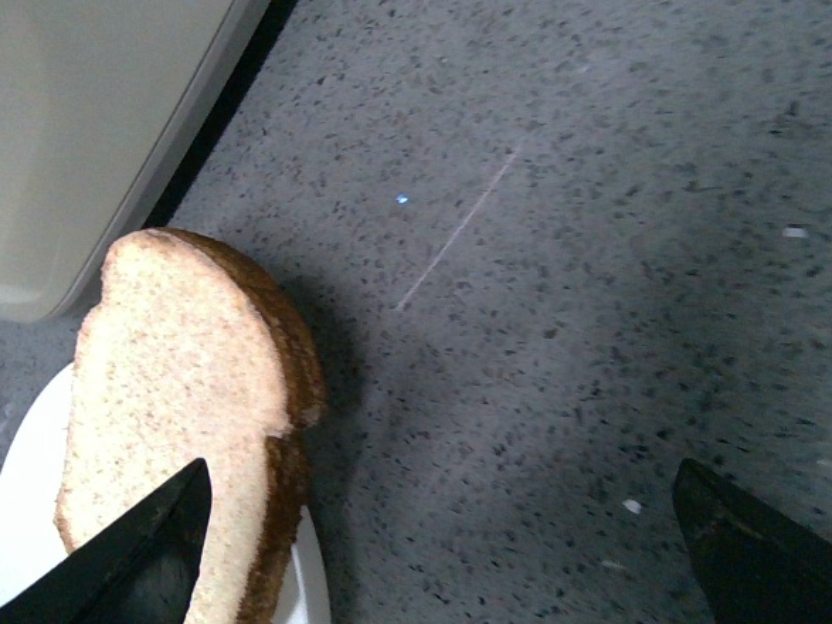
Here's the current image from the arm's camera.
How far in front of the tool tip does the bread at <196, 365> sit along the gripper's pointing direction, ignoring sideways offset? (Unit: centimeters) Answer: 5.3 cm
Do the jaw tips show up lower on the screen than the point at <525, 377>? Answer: Yes
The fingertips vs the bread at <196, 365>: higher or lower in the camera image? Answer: Lower
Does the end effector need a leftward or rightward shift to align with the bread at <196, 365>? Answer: Left
